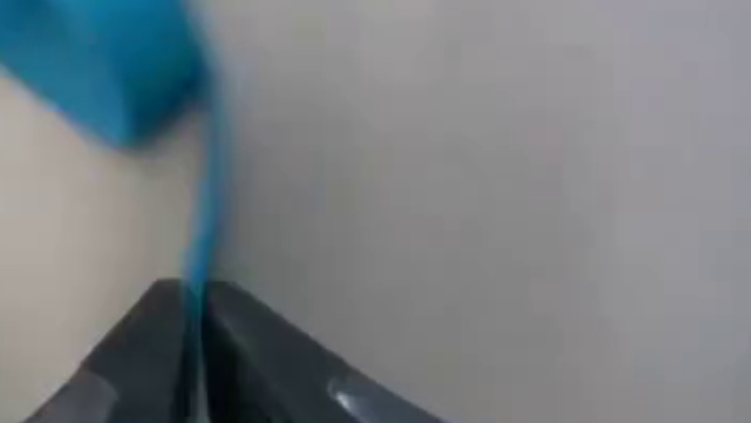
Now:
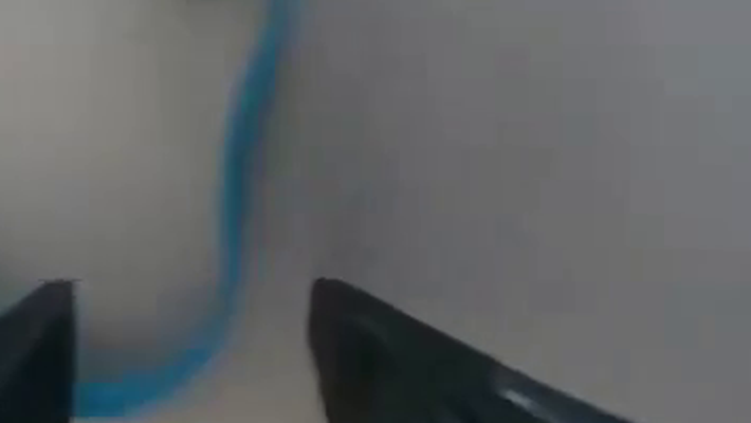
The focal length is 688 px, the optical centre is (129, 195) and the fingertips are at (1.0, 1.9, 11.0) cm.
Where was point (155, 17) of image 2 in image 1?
[115, 193]
